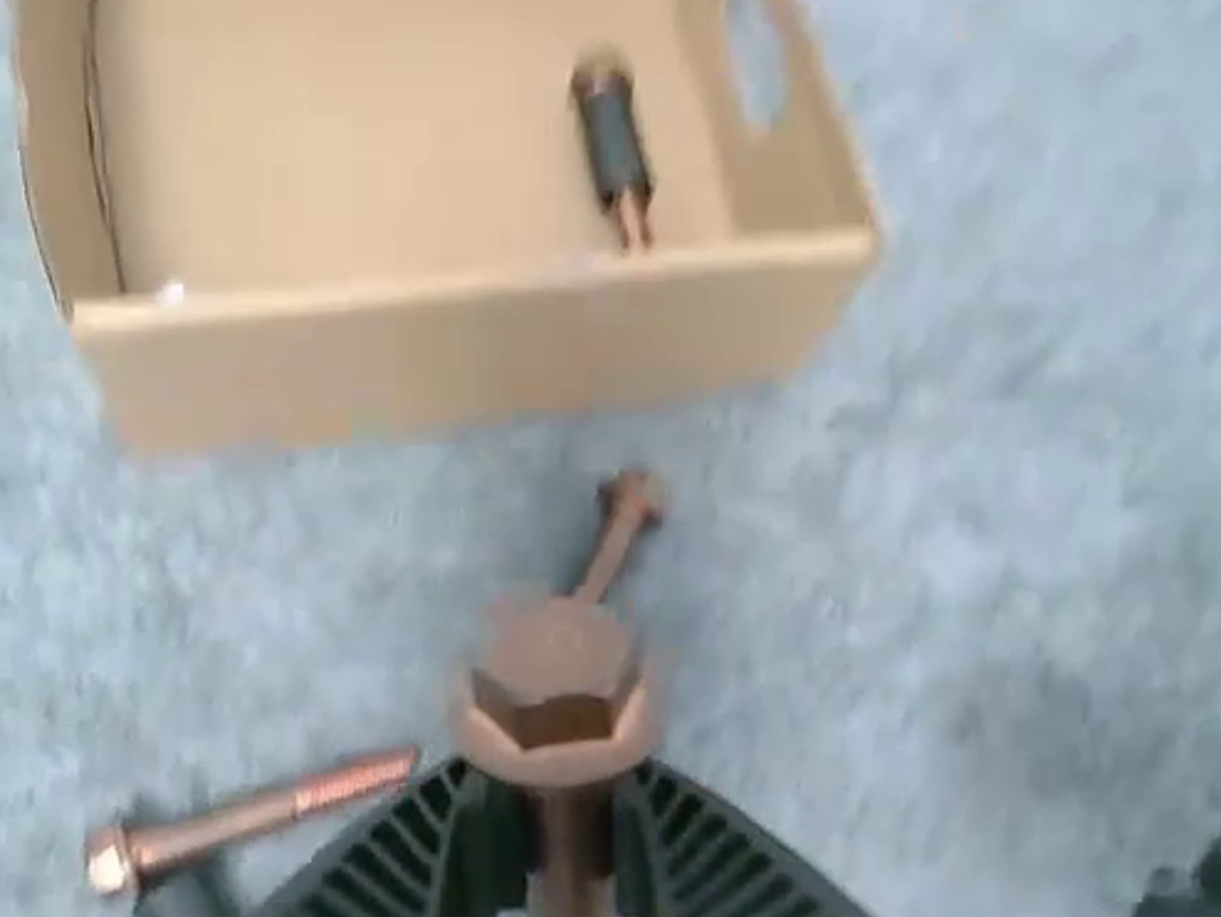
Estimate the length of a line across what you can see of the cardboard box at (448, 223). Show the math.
Physical size ≈ 19.6 cm
Opposite edges: (33, 223), (878, 223)
Size in the image = 878 - 33 = 845 px
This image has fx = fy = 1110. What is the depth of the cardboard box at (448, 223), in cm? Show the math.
Depth = focal length * physical size / size in the image = 1110 * 19.6 / 845 = 25.7 cm
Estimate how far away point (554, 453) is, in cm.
31.8
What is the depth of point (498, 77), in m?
0.354
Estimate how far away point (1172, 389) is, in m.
0.368
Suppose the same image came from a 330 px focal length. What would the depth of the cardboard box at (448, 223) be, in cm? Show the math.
Depth = focal length * physical size / size in the image = 330 * 19.6 / 845 = 7.7 cm
